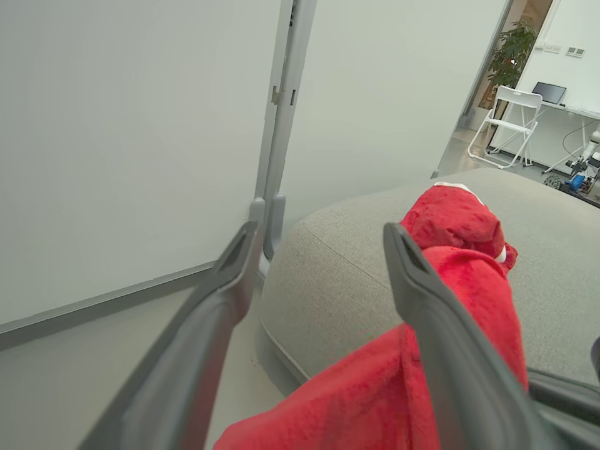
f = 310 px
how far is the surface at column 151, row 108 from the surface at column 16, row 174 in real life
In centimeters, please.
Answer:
~21.0 centimeters
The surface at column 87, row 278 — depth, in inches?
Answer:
~22.6 inches
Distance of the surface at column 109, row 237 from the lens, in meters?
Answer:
~0.564 meters
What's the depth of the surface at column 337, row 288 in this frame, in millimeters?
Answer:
~432 millimeters
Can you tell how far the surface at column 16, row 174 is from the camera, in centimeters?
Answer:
~42.9 centimeters
